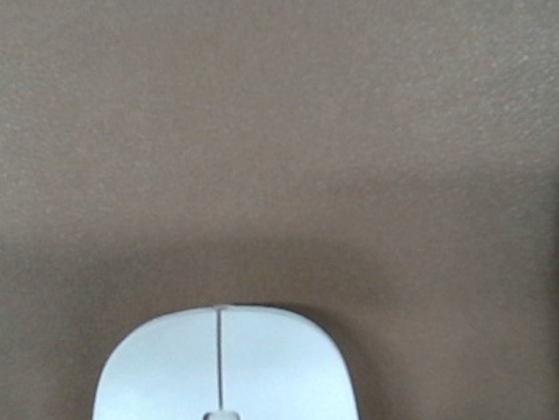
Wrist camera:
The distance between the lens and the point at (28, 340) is 5.3 inches.
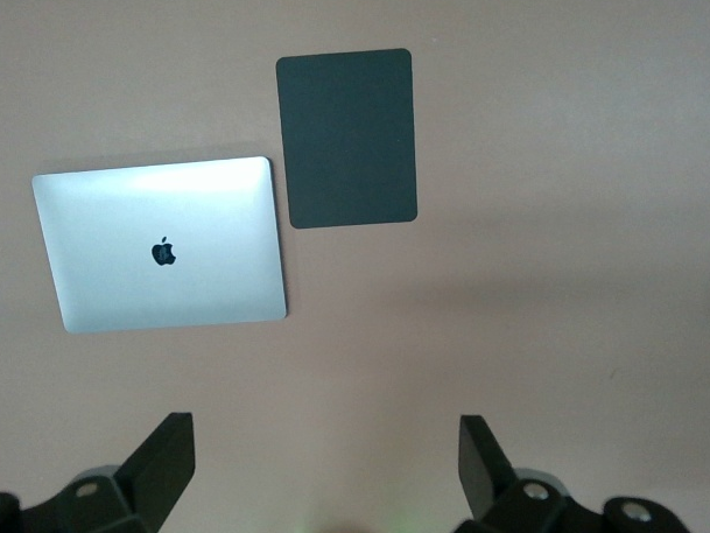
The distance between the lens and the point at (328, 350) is 24.6 inches.
